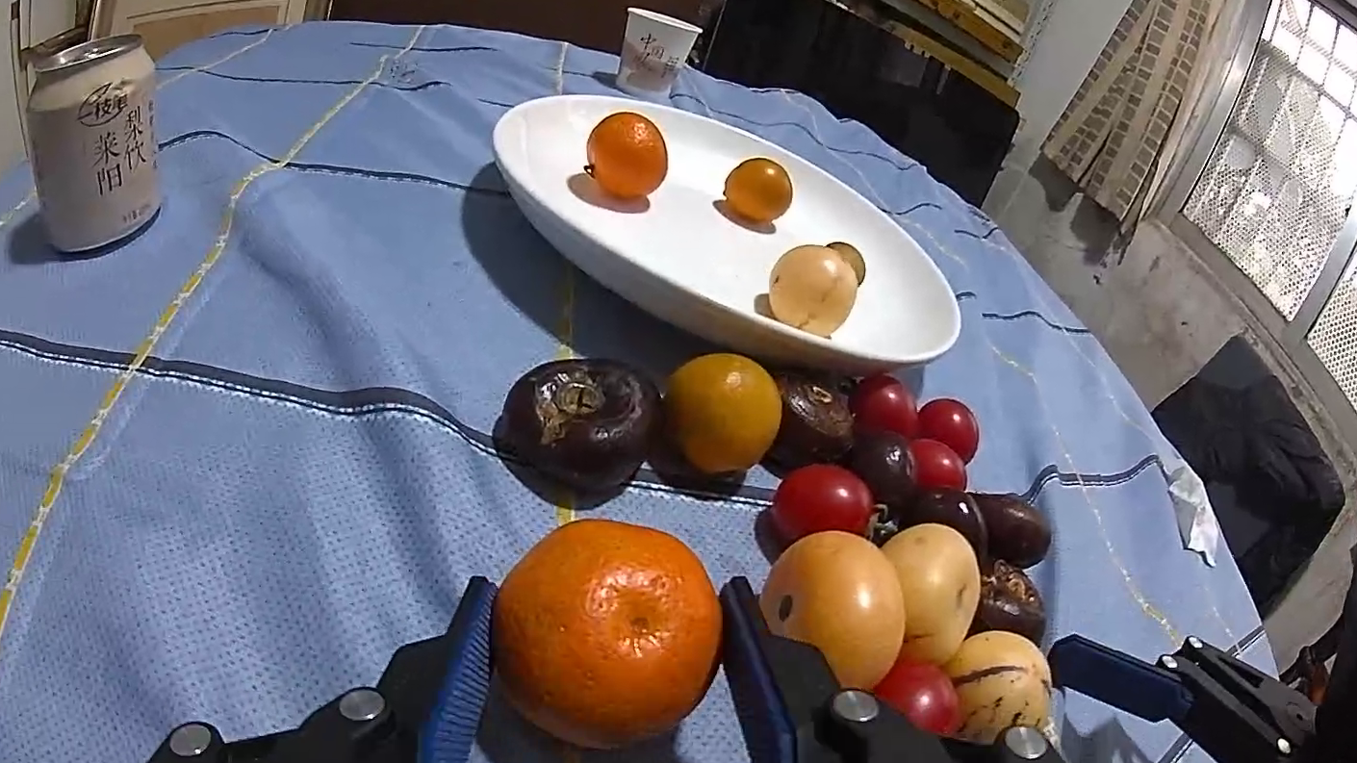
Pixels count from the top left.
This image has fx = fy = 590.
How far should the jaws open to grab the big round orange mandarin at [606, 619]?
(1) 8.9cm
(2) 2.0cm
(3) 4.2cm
3
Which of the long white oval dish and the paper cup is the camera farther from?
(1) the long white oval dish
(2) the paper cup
2
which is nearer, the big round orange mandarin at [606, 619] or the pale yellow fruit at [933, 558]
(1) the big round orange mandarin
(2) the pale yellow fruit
1
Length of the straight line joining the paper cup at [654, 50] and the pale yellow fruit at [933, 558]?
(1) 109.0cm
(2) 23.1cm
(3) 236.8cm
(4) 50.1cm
4
